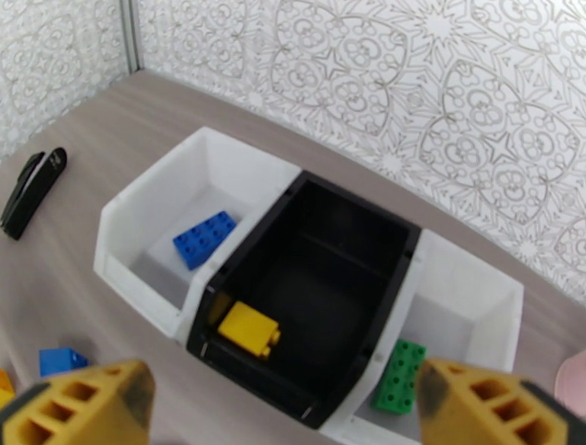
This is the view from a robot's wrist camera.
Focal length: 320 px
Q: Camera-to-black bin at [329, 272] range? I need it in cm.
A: Depth: 31.3 cm.
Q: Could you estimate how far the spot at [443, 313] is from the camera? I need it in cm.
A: I'd estimate 29.2 cm.
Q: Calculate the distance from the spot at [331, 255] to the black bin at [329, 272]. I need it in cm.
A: It comes to 1.9 cm.
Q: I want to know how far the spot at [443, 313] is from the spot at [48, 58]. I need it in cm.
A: Close to 77.6 cm.
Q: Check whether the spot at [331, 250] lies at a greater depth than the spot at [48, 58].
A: Nope
